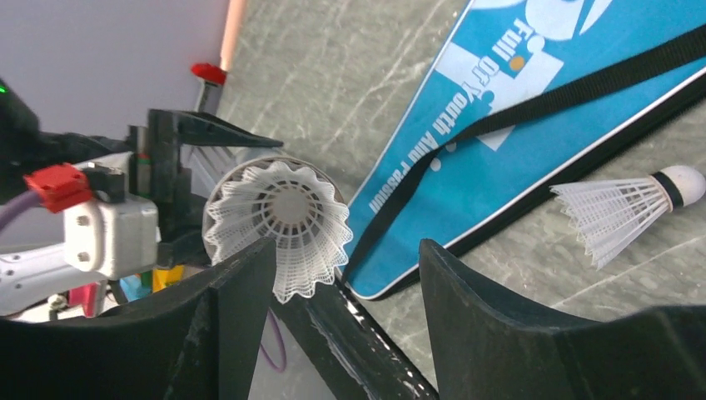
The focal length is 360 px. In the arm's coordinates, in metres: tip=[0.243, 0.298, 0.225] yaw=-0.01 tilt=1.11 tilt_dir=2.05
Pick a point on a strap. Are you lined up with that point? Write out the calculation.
Strap: pixel (683, 50)
Spot straight below the gripper: (528, 227)
Error right in the image: about 0.102 m
Error up in the image: about 0.115 m
Image right, in the arm's axes = (cos(yaw), sin(yaw)) = (cos(-0.01), sin(-0.01)) = (1.000, -0.010)
Image up, in the arm's axes = (-sin(yaw), cos(yaw)) = (0.010, 1.000)
Move = error right * image right + error up * image up = 0.102 * (1.000, -0.010) + 0.115 * (0.010, 1.000) = (0.103, 0.114) m
Target = tip + move = (0.243, 0.298) + (0.103, 0.114) = (0.346, 0.412) m
Length of the move = sqrt(0.103^2 + 0.114^2) = 0.154 m
Lined up (within 0.02 m)? 0.154 >= 0.02, so no
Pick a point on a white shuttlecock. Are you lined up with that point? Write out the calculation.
White shuttlecock: pixel (611, 207)
Spot straight below the gripper: (528, 227)
Error right in the image: about 0.066 m
Error up in the image: about 0.016 m
Image right, in the arm's axes = (cos(yaw), sin(yaw)) = (cos(-0.01), sin(-0.01)) = (1.000, -0.010)
Image up, in the arm's axes = (-sin(yaw), cos(yaw)) = (0.010, 1.000)
Move = error right * image right + error up * image up = 0.066 * (1.000, -0.010) + 0.016 * (0.010, 1.000) = (0.066, 0.015) m
Target = tip + move = (0.243, 0.298) + (0.066, 0.015) = (0.309, 0.313) m
Length of the move = sqrt(0.066^2 + 0.015^2) = 0.068 m
Lined up (within 0.02 m)? 0.068 >= 0.02, so no
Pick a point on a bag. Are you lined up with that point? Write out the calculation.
Bag: pixel (525, 45)
Spot straight below the gripper: (528, 227)
Error right in the image: about 0.008 m
Error up in the image: about 0.148 m
Image right, in the arm's axes = (cos(yaw), sin(yaw)) = (cos(-0.01), sin(-0.01)) = (1.000, -0.010)
Image up, in the arm's axes = (-sin(yaw), cos(yaw)) = (0.010, 1.000)
Move = error right * image right + error up * image up = 0.008 * (1.000, -0.010) + 0.148 * (0.010, 1.000) = (0.009, 0.148) m
Target = tip + move = (0.243, 0.298) + (0.009, 0.148) = (0.252, 0.446) m
Length of the move = sqrt(0.009^2 + 0.148^2) = 0.148 m
Lined up (within 0.02 m)? 0.148 >= 0.02, so no
